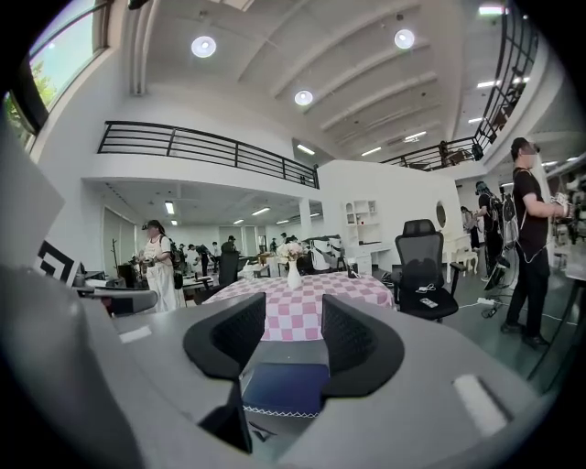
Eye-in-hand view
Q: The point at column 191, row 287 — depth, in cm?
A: Maybe 202.4 cm.
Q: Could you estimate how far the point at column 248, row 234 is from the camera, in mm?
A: I'd say 6449 mm.
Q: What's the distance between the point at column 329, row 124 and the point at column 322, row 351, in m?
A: Close to 6.930 m.
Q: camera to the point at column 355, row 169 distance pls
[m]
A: I'd say 3.793 m.
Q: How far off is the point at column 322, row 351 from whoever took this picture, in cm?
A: The point at column 322, row 351 sits about 57.3 cm away.
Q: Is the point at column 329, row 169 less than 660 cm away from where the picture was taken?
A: Yep.
